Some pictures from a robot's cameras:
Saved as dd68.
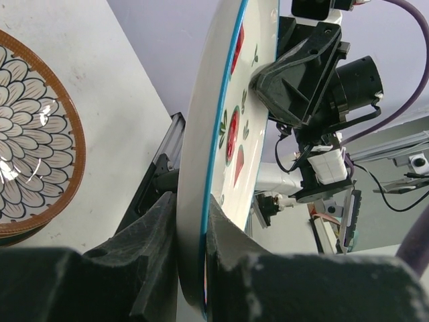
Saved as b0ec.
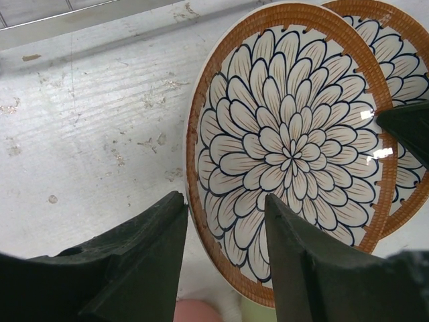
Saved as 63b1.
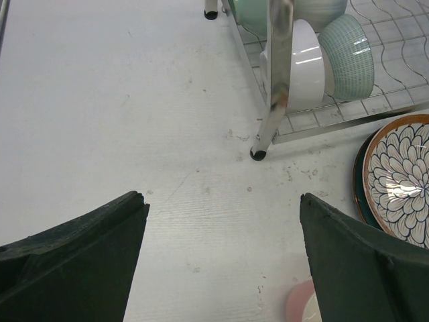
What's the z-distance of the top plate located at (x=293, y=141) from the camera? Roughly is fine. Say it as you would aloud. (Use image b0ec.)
Nine inches
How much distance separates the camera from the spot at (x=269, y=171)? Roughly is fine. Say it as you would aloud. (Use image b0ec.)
Eight inches
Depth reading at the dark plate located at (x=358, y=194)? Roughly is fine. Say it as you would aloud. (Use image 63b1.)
Fifteen inches
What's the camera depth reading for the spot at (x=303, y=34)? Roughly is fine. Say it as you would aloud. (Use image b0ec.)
Eight inches
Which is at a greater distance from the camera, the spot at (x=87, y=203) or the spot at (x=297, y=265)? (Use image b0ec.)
The spot at (x=87, y=203)
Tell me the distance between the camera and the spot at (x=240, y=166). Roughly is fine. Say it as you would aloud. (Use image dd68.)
Nine inches
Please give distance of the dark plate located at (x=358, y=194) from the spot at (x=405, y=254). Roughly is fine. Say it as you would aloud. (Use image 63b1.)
Thirteen inches
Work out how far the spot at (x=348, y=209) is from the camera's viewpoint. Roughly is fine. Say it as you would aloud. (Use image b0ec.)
Ten inches
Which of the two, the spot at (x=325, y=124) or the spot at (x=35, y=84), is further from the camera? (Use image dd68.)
The spot at (x=325, y=124)
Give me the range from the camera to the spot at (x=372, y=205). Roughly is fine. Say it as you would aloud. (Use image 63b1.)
Fourteen inches
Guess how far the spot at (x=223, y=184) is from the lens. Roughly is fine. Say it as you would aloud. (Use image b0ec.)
Seven inches
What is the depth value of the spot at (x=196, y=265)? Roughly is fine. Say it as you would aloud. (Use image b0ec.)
Eleven inches
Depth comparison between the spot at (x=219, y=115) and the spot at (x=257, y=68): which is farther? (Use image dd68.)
The spot at (x=257, y=68)
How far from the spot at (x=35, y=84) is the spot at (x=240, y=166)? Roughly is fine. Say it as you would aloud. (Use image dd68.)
Ten inches
